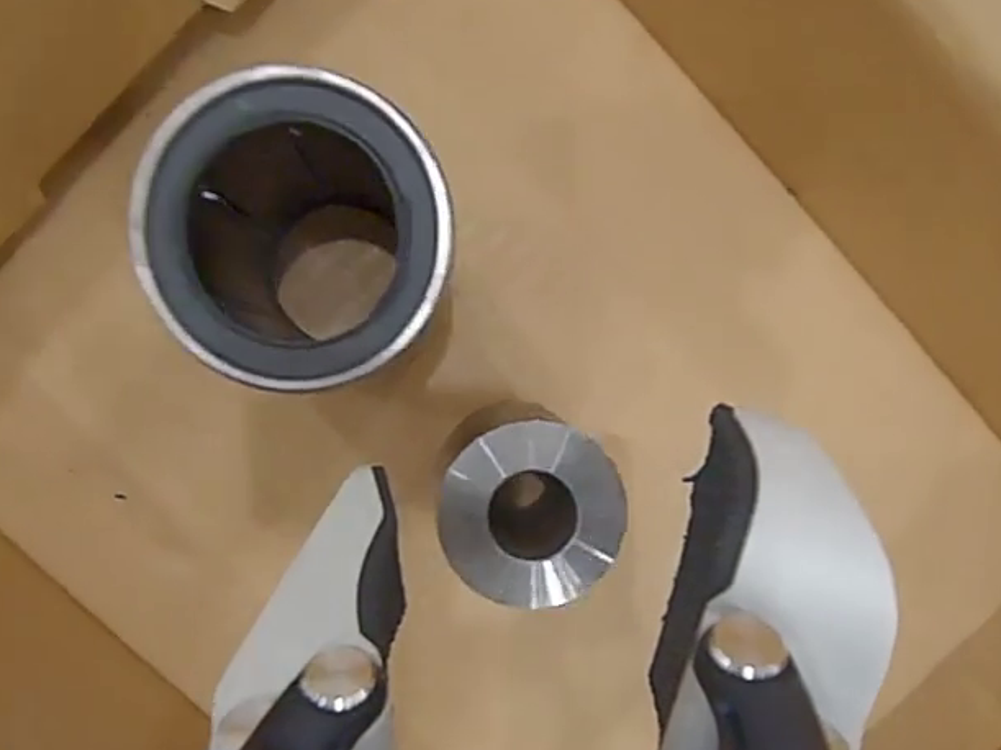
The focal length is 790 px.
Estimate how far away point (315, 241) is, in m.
0.187
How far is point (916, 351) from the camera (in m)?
0.202
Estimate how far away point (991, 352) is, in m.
0.179
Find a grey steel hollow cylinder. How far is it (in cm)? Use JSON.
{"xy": [323, 292], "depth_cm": 18.9}
